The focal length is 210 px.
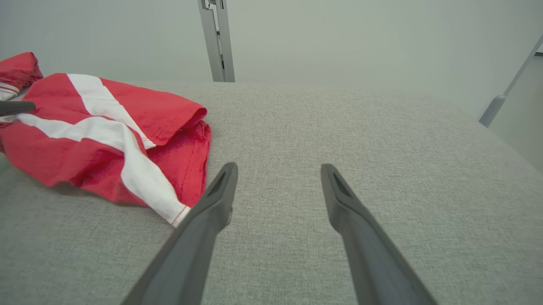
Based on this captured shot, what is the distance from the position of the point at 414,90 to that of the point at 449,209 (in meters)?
0.31

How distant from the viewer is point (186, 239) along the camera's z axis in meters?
0.07

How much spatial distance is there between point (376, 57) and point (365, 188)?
2.043 ft

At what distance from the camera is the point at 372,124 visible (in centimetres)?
29.0

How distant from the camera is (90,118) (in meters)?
0.21

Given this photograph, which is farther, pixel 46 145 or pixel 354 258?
pixel 46 145

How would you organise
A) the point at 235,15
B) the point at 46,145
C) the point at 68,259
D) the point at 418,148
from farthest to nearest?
1. the point at 235,15
2. the point at 418,148
3. the point at 46,145
4. the point at 68,259

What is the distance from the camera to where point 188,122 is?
0.767ft

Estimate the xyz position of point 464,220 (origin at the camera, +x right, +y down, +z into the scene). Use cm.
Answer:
(17.0, 6.2, 17.8)

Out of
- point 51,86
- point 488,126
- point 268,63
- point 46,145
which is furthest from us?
point 488,126

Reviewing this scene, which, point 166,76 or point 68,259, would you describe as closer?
point 68,259

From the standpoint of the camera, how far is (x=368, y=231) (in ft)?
0.23

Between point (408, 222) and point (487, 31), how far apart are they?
808 mm

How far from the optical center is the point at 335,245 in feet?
0.53

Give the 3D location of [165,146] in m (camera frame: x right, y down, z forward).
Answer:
(-0.119, -0.004, 0.236)

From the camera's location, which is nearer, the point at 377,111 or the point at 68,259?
the point at 68,259

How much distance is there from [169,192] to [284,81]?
643 millimetres

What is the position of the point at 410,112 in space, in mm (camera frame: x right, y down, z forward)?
(220, -60, 329)

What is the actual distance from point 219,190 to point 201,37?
70.2cm

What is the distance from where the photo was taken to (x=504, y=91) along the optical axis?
712mm

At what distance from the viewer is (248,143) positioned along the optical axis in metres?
0.25

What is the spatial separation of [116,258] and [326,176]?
17.1 cm

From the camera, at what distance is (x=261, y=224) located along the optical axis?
0.573ft
